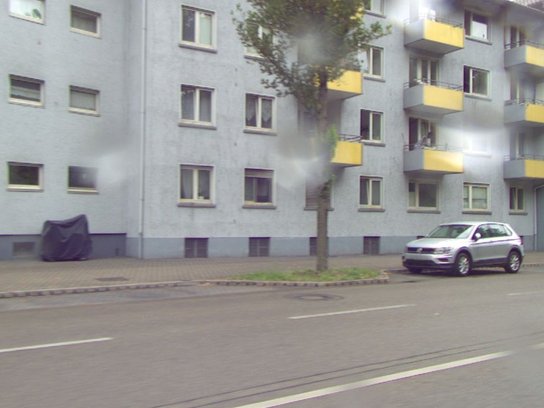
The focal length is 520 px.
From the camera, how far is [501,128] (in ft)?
92.7

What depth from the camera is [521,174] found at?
2909cm

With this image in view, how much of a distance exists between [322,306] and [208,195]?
34.7 feet

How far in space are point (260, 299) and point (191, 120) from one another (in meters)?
10.4

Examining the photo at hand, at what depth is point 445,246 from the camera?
53.7ft

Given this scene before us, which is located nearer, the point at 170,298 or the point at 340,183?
the point at 170,298

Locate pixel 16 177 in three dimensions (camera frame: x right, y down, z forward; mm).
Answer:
(-9298, -922, 18149)

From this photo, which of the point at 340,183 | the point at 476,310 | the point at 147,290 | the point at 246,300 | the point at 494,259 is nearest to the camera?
the point at 476,310

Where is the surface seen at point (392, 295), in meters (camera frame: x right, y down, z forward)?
(2.28, 1.70, 10.44)

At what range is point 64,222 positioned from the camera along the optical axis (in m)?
16.1

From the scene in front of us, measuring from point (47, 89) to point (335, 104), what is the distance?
1152cm

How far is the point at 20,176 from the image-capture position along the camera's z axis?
58.4 ft

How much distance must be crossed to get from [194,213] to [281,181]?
395cm

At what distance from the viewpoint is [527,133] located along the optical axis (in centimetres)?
2949

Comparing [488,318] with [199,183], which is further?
[199,183]

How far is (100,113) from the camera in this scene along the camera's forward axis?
58.8 ft

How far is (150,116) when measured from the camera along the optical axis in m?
17.6

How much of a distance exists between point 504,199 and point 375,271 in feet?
54.0

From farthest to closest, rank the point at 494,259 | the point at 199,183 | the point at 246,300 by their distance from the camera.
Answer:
1. the point at 199,183
2. the point at 494,259
3. the point at 246,300

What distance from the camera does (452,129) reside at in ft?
85.9

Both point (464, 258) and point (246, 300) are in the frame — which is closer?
point (246, 300)

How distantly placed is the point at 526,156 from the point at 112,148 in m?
20.4

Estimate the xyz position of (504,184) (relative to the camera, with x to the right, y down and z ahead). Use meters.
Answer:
(11.69, -0.96, 28.29)
